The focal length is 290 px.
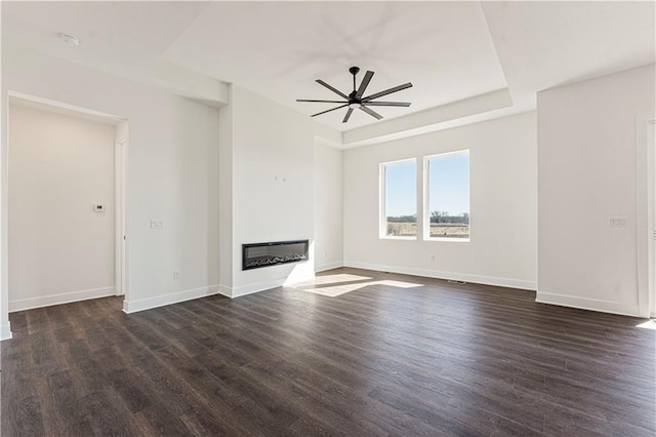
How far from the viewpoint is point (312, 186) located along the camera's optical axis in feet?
19.8

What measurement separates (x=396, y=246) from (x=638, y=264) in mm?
3821

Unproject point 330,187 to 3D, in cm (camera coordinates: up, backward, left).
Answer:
(78, -725, -6)

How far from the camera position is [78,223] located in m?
4.41

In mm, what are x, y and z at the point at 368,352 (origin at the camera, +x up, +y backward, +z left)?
(-1236, -2691, -374)

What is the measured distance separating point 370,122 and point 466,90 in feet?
6.79

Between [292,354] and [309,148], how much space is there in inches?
168

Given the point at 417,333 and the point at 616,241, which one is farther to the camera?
the point at 616,241

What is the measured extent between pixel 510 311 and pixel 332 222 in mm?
4303

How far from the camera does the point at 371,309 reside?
3941mm

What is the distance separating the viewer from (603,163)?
377 cm

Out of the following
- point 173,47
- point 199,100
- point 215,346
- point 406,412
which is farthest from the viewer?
point 199,100

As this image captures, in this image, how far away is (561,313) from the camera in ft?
12.2

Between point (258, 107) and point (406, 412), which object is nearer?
point (406, 412)

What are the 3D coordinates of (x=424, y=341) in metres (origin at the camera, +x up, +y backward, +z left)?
(-1.23, -2.93, -0.97)

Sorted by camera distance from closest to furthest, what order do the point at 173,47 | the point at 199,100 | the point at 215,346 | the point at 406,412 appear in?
the point at 406,412
the point at 215,346
the point at 173,47
the point at 199,100

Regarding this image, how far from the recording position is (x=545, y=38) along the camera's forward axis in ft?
9.79

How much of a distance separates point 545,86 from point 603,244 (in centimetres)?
226

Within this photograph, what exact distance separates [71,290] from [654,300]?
7768 millimetres

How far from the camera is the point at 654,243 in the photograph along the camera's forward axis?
3.51 m

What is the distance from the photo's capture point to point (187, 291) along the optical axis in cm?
448

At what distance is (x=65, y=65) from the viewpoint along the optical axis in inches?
135

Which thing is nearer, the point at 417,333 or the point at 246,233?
the point at 417,333
